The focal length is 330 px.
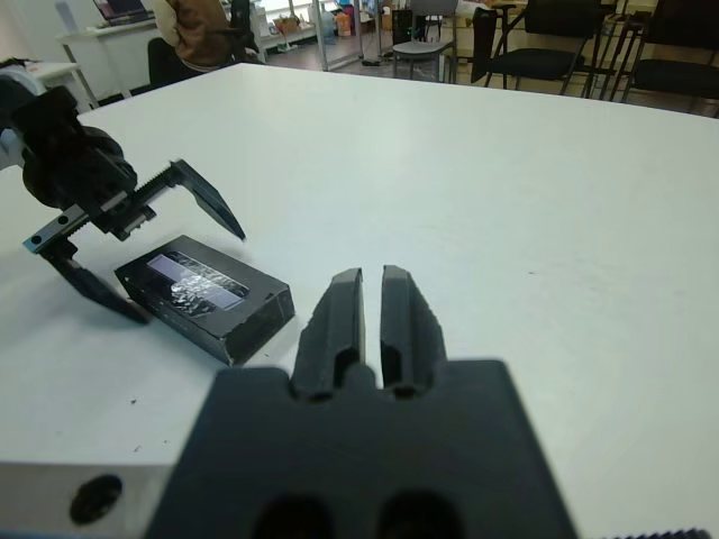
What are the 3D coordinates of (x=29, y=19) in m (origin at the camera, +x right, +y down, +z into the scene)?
(-2.460, -1.939, 2.197)

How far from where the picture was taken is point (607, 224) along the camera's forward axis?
27.6 cm

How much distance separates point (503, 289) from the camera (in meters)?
0.230

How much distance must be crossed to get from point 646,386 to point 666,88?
228.9cm

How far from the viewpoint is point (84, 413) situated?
184 millimetres

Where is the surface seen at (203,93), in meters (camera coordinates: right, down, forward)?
(-0.352, -0.411, 0.700)

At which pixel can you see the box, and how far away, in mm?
(209, 294), 209 mm

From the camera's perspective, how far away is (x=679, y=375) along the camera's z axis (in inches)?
6.89

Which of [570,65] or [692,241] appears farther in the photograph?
[570,65]

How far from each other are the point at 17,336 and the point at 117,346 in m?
0.085

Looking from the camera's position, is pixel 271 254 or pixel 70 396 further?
pixel 271 254

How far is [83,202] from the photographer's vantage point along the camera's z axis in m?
0.222

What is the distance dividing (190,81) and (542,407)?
38.98 inches

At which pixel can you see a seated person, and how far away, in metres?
[197, 25], 1.791 metres

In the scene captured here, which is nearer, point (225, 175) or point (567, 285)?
point (567, 285)

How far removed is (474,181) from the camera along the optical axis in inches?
13.51

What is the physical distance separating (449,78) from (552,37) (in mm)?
750

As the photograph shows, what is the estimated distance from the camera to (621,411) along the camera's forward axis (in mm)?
164

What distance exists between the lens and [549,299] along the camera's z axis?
0.220 meters
